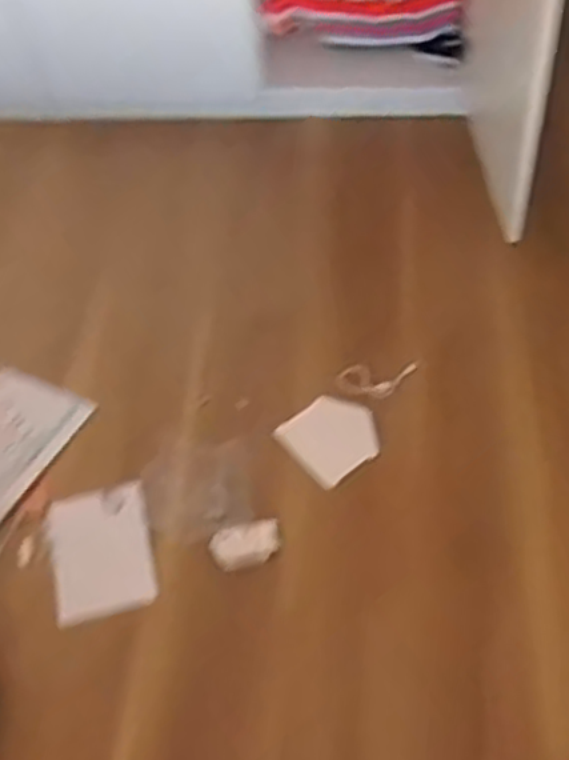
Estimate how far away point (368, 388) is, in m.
1.634
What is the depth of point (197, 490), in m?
1.474
